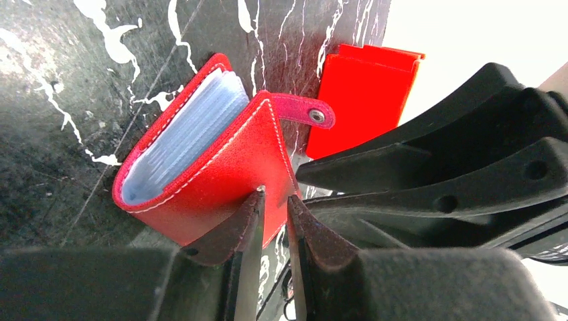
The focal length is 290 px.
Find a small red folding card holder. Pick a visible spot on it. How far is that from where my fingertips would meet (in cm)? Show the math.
Where the fingertips would meet: pixel (274, 197), depth ≈ 14.9 cm
Small red folding card holder: pixel (370, 73), depth ≈ 24.3 cm
Forward = object depth - fingertip depth = 24.3 - 14.9 = 9.4 cm
Right of the fingertips ≈ 7.9 cm
Down from the fingertips ≈ -9.4 cm
Total distance = √(forward² + right² + down²) = √(9.4² + 7.9² + (-9.4)²) = 15.5 cm
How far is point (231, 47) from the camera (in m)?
0.14
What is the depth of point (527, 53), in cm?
40.3
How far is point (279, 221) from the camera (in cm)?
18.7
